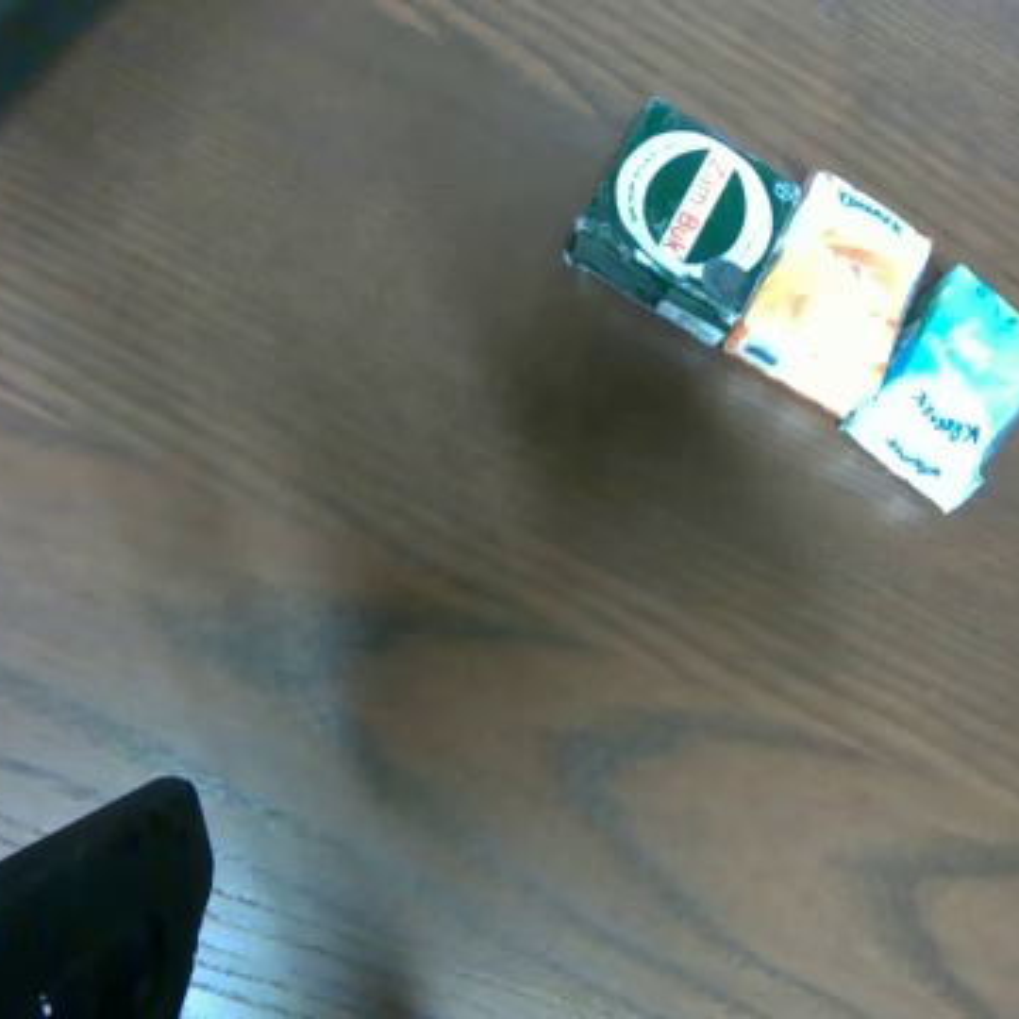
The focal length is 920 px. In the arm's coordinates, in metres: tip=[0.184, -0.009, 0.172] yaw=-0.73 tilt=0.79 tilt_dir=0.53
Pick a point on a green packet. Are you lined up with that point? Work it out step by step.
Green packet: at (683, 222)
Where the gripper would land if lowered straight down: (449, 798)
Error right in the image: about 0.062 m
Error up in the image: about 0.184 m
Image right, in the arm's axes = (cos(yaw), sin(yaw)) = (cos(-0.73), sin(-0.73)) = (0.745, -0.667)
Image up, in the arm's axes = (-sin(yaw), cos(yaw)) = (0.667, 0.745)
Move = error right * image right + error up * image up = 0.062 * (0.745, -0.667) + 0.184 * (0.667, 0.745) = (0.169, 0.096) m
Goal = tip + move = (0.184, -0.009) + (0.169, 0.096) = (0.353, 0.087) m
Distance to move = sqrt(0.169^2 + 0.096^2) = 0.194 m
Lined up (within 0.02 m)? 0.194 >= 0.02, so no
